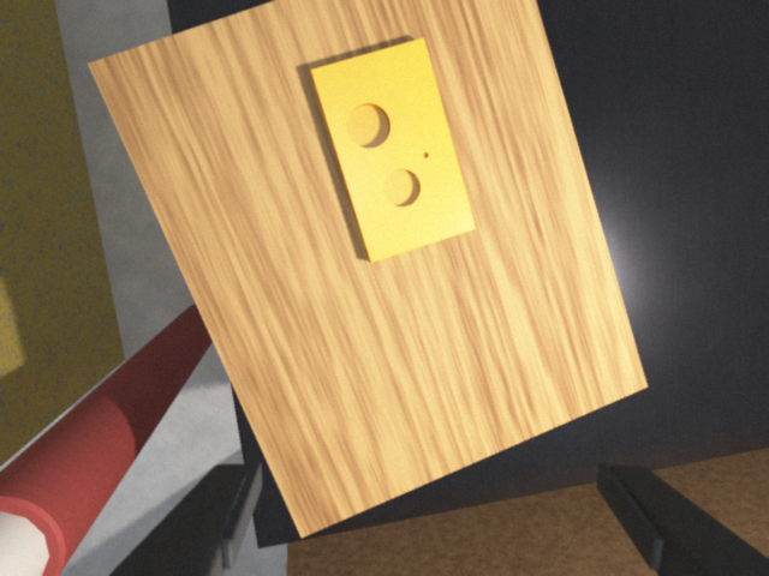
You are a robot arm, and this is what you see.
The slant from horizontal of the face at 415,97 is 0 degrees.
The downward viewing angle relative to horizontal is 78 degrees.
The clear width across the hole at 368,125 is 3cm.
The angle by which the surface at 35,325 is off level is 90 degrees.
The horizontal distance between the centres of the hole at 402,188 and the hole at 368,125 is 5cm.
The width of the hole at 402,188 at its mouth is 3cm.
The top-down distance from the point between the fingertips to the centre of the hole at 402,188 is 9cm.
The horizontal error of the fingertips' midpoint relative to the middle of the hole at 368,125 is 11cm.
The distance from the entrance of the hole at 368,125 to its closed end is 1cm.
